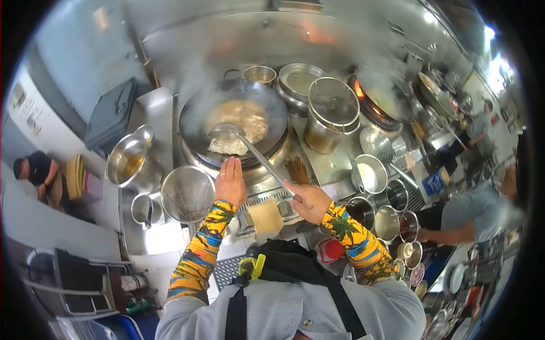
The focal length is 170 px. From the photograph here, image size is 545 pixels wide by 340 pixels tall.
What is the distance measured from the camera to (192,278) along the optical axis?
318 millimetres

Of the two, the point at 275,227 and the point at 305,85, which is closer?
the point at 275,227

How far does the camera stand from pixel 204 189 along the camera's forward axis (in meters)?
0.747

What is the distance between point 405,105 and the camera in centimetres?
76.1

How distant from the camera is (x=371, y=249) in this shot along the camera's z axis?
0.322 metres

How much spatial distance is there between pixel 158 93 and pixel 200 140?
25.53 inches

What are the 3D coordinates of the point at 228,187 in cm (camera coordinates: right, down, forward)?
(-9.3, 4.2, 45.5)

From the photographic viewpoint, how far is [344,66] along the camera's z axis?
100.3cm

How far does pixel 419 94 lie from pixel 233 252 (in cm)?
227.0

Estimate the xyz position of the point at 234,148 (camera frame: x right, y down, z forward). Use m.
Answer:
(-0.111, -0.089, 0.645)

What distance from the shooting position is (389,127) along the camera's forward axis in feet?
2.683

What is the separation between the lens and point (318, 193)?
1.180 feet

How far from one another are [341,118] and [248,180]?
0.481 m

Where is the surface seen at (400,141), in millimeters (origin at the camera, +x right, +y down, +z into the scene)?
(979, -217, 948)

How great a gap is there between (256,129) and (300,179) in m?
0.279

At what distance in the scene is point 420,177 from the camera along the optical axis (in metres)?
1.633

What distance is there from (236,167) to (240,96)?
0.445 metres

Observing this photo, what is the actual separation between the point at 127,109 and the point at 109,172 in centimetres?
52.9

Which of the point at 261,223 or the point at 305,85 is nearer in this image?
the point at 261,223

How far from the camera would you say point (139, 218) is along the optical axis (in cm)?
60.0

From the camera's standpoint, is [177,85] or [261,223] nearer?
[261,223]
